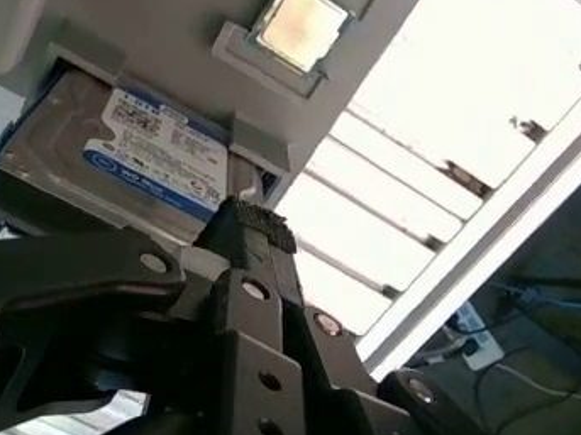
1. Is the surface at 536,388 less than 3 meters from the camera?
yes
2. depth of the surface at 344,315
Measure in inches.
16.7 inches
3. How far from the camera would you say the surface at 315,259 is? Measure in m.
0.404 meters
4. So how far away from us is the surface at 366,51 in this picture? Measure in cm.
34.1 centimeters
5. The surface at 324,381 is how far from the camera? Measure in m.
0.112 meters
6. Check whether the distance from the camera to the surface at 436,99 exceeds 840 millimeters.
no
